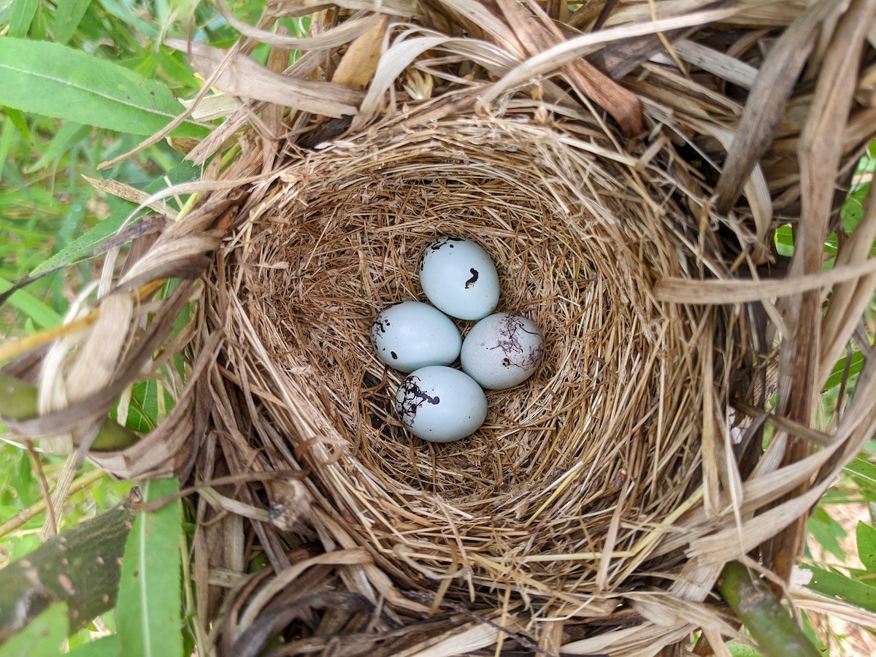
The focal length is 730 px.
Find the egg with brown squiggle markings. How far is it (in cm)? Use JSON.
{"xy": [502, 350], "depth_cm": 21.7}
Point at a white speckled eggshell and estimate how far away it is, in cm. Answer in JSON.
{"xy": [441, 404], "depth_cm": 21.2}
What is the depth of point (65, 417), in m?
0.132
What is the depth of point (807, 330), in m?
0.142
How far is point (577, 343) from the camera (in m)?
0.212
